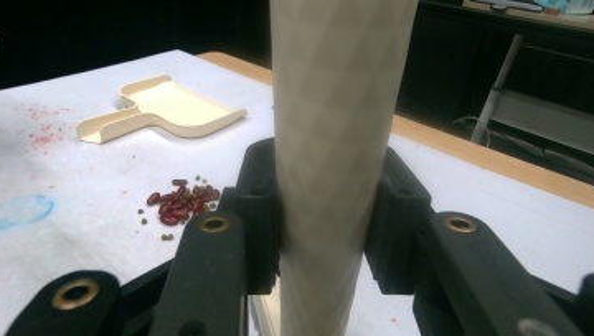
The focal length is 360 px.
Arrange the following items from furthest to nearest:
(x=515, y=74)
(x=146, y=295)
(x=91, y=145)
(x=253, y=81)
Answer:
1. (x=515, y=74)
2. (x=253, y=81)
3. (x=91, y=145)
4. (x=146, y=295)

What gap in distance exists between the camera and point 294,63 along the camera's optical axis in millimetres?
63

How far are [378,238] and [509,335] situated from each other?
0.118 ft

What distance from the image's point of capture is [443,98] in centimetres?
175.8

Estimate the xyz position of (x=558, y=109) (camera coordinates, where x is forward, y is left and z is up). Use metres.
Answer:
(1.416, -1.026, 0.231)

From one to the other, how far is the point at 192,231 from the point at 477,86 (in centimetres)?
177.3

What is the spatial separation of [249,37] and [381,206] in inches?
68.78

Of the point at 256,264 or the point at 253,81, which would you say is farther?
the point at 253,81

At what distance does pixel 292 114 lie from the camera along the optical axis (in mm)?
69

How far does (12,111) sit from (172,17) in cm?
104.5

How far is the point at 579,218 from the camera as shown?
37.1 cm

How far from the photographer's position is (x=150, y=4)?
49.65 inches

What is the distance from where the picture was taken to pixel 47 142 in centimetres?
40.7

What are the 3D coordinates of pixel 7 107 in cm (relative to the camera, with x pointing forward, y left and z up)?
(46.5, 38.7, 8.1)

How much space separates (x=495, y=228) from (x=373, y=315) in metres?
0.168

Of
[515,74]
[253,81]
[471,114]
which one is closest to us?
[253,81]

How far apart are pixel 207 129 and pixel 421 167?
0.870 feet

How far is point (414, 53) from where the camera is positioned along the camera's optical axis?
1.810 m

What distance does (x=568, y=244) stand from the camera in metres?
0.339

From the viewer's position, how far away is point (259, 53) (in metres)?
1.697

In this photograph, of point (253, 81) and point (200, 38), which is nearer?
point (253, 81)

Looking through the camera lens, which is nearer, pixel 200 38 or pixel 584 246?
pixel 584 246

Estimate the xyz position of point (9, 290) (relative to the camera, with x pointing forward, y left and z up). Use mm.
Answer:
(251, 205, -88)
